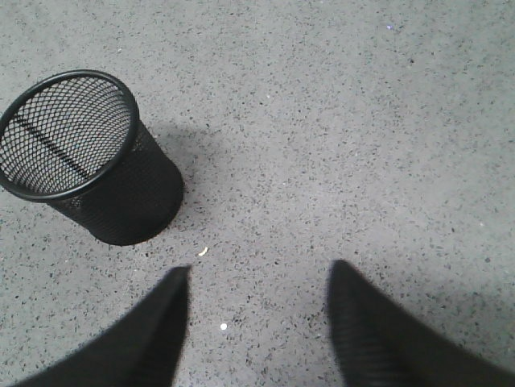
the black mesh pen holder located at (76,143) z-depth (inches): 11.4
